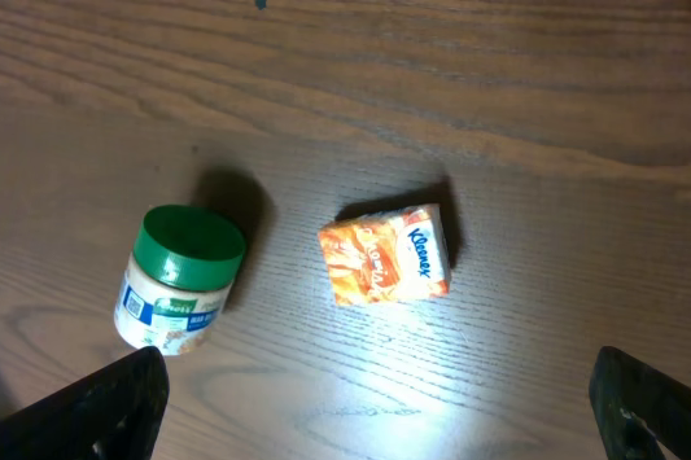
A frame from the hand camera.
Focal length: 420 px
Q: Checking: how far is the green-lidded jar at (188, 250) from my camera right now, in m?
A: It's about 0.256m away.
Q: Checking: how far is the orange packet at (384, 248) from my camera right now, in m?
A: It's about 0.245m away.
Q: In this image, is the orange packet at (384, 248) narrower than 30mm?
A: No.
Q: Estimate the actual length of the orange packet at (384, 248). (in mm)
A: around 73mm
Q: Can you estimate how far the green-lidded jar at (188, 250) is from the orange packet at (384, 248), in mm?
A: Around 120mm, point to point.
